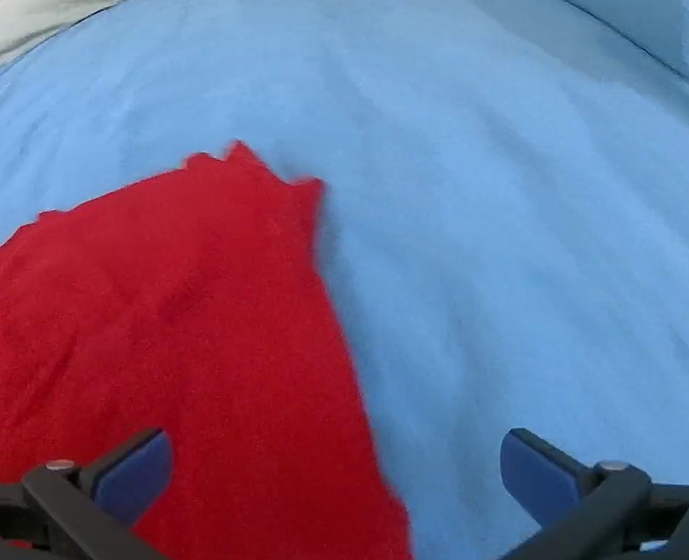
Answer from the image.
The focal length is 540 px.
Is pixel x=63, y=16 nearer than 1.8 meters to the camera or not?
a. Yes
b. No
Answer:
a.
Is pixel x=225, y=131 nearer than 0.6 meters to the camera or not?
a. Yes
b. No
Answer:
a.
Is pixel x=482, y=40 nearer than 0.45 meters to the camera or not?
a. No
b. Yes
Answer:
b.
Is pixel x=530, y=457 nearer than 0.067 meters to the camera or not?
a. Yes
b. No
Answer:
b.
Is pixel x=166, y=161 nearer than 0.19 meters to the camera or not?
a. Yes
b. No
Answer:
b.
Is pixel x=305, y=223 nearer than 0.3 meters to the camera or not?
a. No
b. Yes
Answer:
b.
